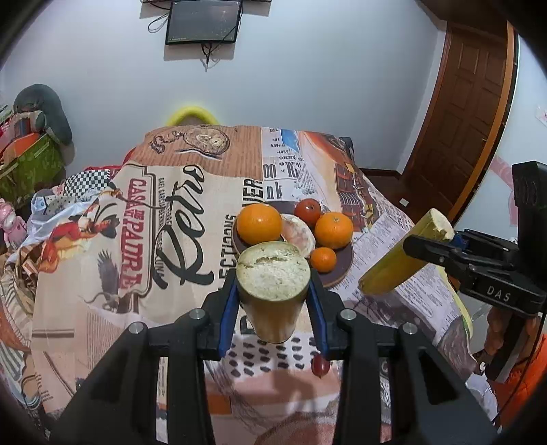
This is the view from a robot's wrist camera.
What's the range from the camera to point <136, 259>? 25 centimeters
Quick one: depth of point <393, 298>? 28 centimeters
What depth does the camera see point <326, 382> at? 17 centimeters
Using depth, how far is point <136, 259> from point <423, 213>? 215 centimeters
